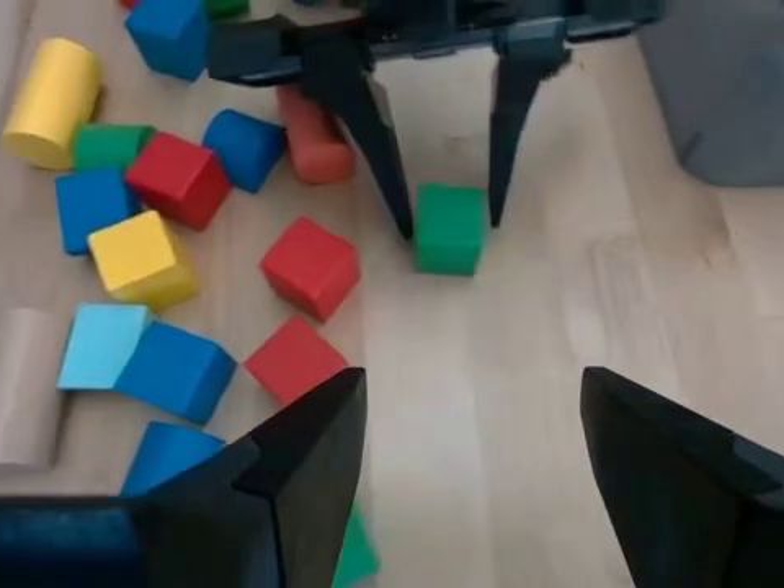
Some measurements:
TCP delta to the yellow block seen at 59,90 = Left 19 cm / up 6 cm / forward 18 cm.
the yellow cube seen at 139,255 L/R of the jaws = Left.
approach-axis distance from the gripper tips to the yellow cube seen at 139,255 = 12 cm.
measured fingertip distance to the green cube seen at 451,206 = 14 cm.
